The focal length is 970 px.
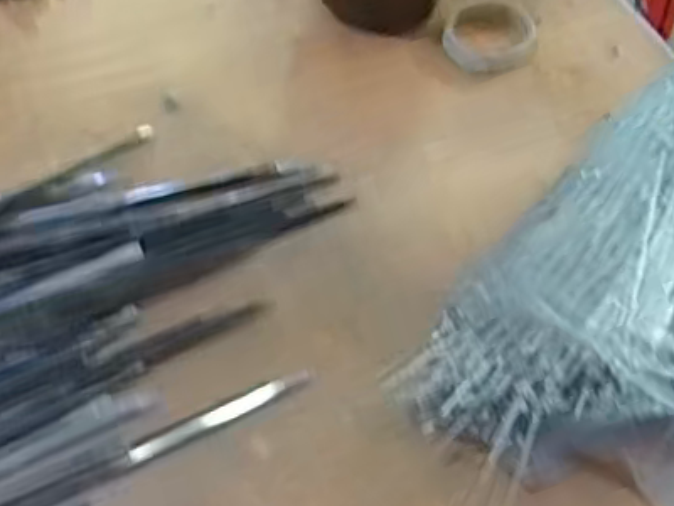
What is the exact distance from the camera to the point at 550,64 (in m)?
0.51

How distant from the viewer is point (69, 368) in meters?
0.37

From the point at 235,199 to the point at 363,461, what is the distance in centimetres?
13.1

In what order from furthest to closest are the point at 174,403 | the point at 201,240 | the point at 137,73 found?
1. the point at 137,73
2. the point at 201,240
3. the point at 174,403

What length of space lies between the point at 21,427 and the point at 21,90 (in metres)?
0.17

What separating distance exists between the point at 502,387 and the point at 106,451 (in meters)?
0.15

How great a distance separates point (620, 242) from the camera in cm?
39.6

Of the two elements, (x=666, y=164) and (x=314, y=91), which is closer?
(x=666, y=164)

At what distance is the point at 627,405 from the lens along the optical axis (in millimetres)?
347

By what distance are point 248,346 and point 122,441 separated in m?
0.06

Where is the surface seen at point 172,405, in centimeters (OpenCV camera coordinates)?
(-6.3, 5.8, 37.1)

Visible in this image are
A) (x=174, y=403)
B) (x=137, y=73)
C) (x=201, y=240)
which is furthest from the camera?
(x=137, y=73)

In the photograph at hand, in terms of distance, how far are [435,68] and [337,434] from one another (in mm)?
213

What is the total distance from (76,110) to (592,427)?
26.9 centimetres

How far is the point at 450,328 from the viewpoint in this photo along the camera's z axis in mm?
379

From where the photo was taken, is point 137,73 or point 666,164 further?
point 137,73

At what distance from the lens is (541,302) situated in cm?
37.5

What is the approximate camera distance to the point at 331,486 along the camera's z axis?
35.9 cm

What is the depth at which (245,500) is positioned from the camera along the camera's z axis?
35.7 centimetres

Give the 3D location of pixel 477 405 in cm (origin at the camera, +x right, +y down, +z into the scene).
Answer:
(5.1, 5.5, 35.6)

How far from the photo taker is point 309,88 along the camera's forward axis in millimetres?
473

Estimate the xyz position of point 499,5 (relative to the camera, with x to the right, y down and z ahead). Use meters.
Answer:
(0.087, -0.133, 0.518)

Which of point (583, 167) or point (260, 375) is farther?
point (583, 167)
